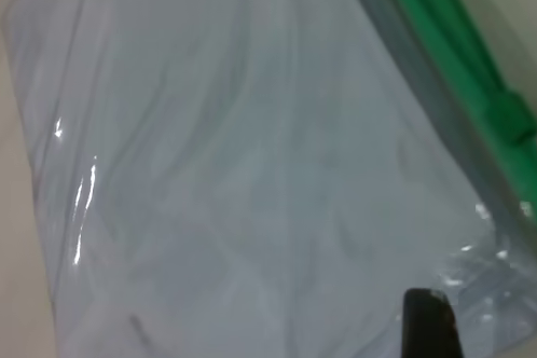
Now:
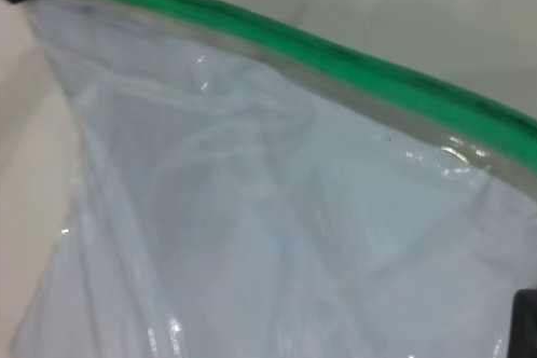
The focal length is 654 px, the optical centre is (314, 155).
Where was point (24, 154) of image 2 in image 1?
out of view
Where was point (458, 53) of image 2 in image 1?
out of view
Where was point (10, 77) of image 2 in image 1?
out of view
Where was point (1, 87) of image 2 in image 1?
out of view
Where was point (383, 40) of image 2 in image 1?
out of view
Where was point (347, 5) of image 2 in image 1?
out of view
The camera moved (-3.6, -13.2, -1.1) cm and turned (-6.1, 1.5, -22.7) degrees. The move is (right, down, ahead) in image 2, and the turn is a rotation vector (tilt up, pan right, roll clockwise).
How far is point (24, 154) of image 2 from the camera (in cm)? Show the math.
In image 1: out of view, so can't triangulate
Estimated depth ≈ 42.5 cm
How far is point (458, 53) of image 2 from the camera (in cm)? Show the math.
In image 1: out of view, so can't triangulate
Estimated depth ≈ 26.1 cm
